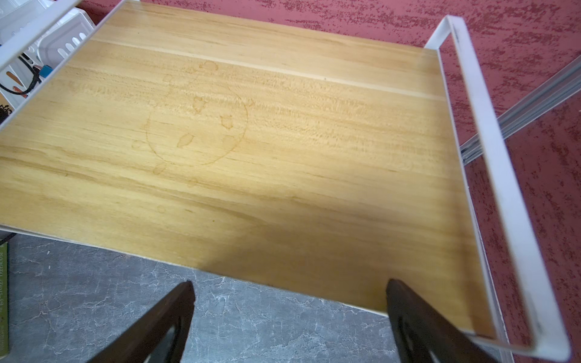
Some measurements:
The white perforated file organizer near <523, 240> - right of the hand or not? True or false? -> True.
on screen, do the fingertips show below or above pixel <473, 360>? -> Above.
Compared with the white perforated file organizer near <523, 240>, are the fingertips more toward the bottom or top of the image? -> Bottom.
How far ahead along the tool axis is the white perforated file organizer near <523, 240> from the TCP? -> 0.6cm.
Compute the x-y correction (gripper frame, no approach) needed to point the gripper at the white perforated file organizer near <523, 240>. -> 10.3cm to the right / 2.5cm up.
